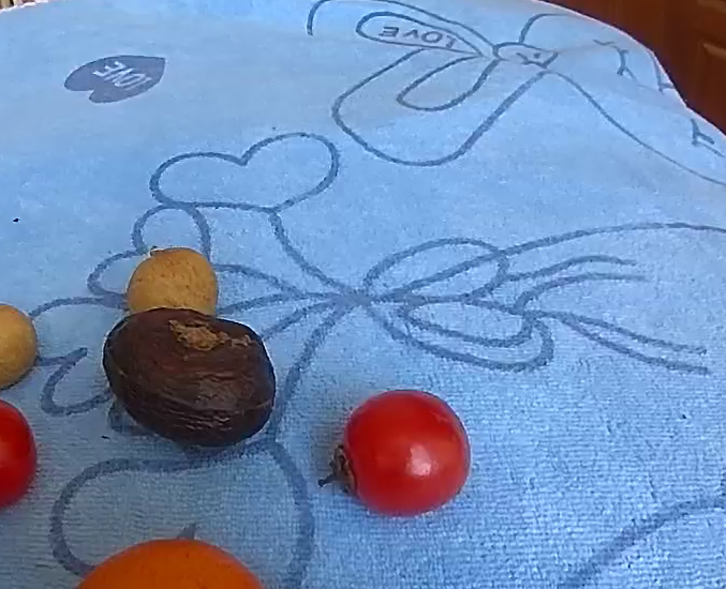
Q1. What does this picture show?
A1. Several round items, including shiny red ones, small tan ones, a dark brown wrinkled one and part of an orange one, rest on a light blue cloth printed with darker line drawings.

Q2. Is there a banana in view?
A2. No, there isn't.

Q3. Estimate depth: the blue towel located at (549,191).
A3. roughly 0.267 meters

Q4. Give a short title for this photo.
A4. Fruit on a blue patterned cloth

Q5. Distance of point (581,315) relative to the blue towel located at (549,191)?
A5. roughly 0.078 meters

